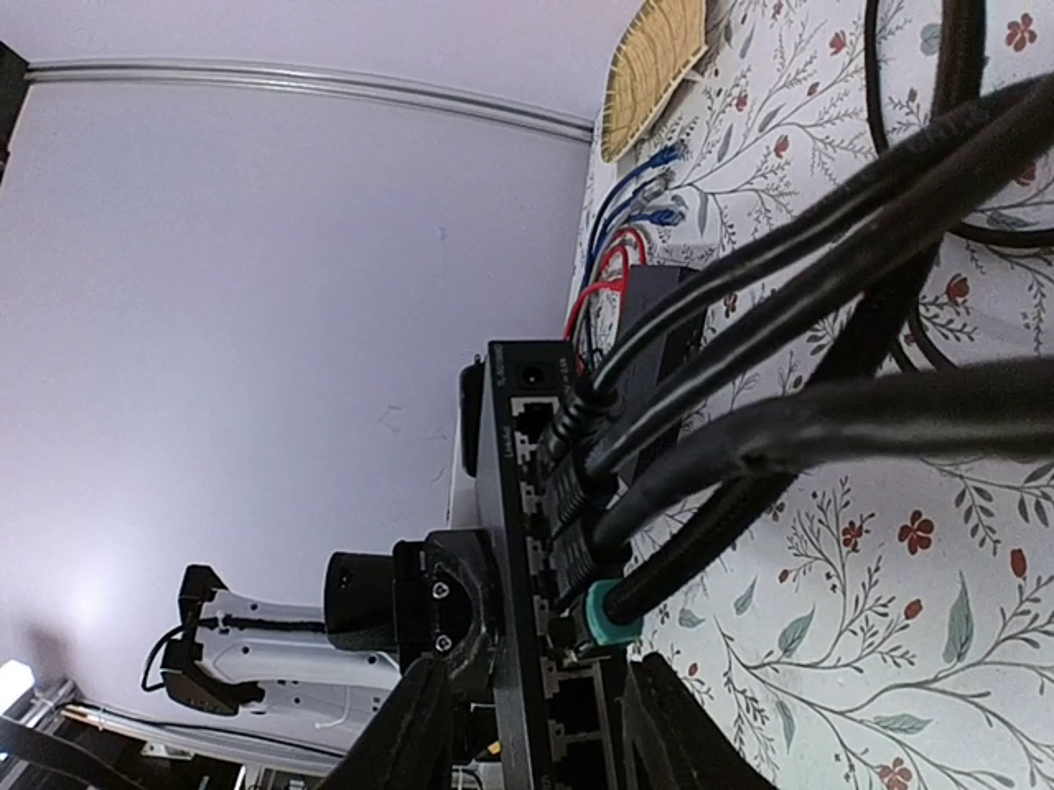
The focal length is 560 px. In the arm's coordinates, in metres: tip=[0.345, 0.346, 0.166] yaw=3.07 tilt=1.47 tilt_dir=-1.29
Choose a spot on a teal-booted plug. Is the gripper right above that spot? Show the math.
Teal-booted plug: pixel (610, 634)
Spot straight below the gripper: (1007, 633)
Gap right in the image ≈ 0.014 m (as if seen from straight overhead; perspective puts the point's pixel left of the landing spot)
Gap up in the image ≈ 0.005 m
Image right, in the arm's axes = (cos(yaw), sin(yaw)) = (cos(3.07), sin(3.07)) = (-0.997, 0.072)
Image up, in the arm's axes = (-sin(yaw), cos(yaw)) = (-0.072, -0.997)
Move = gap right × image right + gap up × image up = 0.014 × (-0.997, 0.072) + 0.005 × (-0.072, -0.997) = (-0.014, -0.004) m
Goal = tip + move = (0.345, 0.346) + (-0.014, -0.004) = (0.331, 0.342) m
Length of the move = √((-0.014)² + (-0.004)²) = 0.015 m
Lined up (within 0.02 m)? 0.015 < 0.02, so yes
